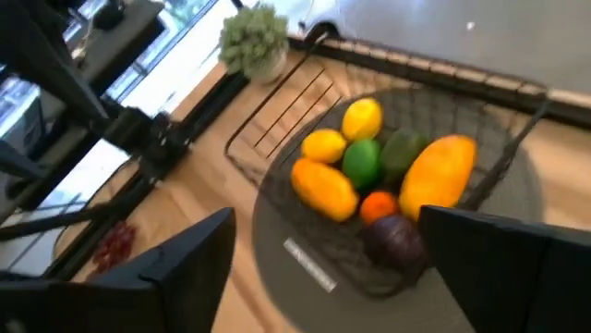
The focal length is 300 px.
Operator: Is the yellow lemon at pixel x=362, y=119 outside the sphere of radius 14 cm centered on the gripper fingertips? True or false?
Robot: True.
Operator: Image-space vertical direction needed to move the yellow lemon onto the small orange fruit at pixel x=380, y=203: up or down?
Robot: down
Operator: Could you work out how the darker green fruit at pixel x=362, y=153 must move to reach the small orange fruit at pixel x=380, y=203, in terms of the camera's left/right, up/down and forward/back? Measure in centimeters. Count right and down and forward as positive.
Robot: [1, 6, -3]
